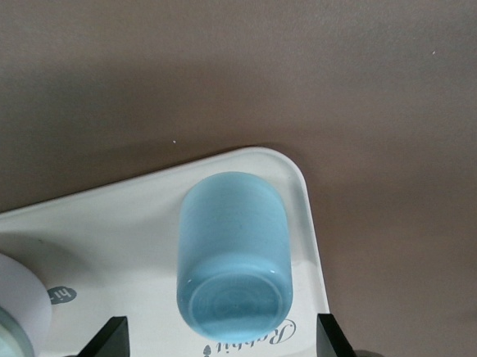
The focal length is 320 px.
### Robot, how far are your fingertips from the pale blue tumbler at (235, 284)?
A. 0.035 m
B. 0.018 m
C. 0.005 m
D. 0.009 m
A. 0.035 m

